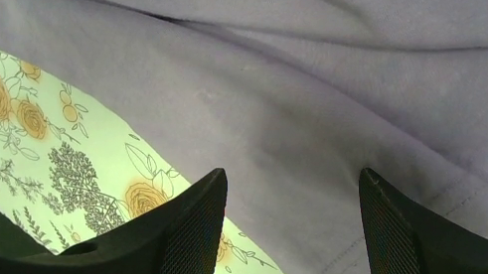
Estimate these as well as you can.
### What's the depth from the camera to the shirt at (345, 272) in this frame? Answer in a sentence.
It's roughly 184 mm from the lens.

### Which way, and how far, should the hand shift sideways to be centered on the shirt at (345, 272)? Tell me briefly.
Maybe 25 mm to the right.

